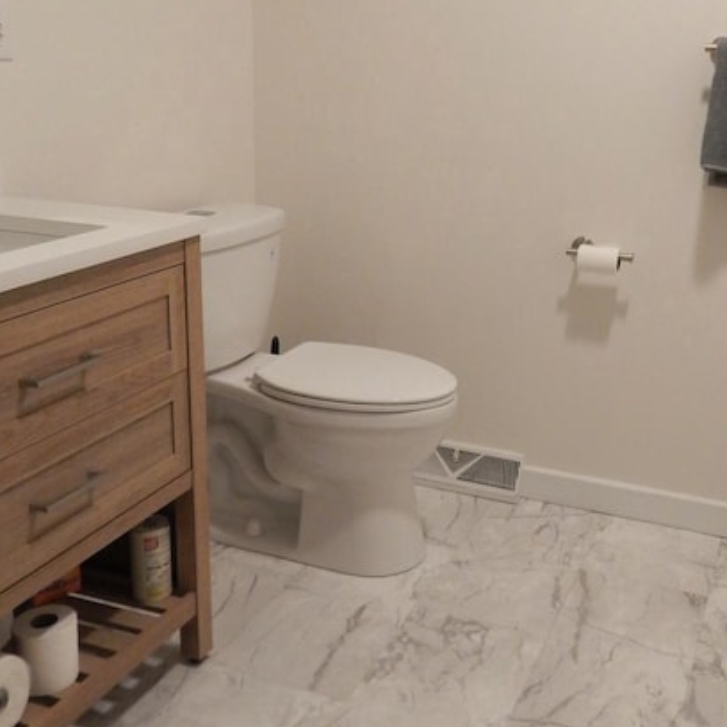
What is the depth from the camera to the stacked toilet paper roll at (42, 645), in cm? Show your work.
Edges: (47, 604), (47, 700)
Actual span across the view ≈ 15.5 cm
Apparent span = 700 - 604 = 96 px
Focal length ≈ 1020 px
Depth = focal length · actual span / apparent span = 1020 · 15.5 / 96 = 164.7 cm
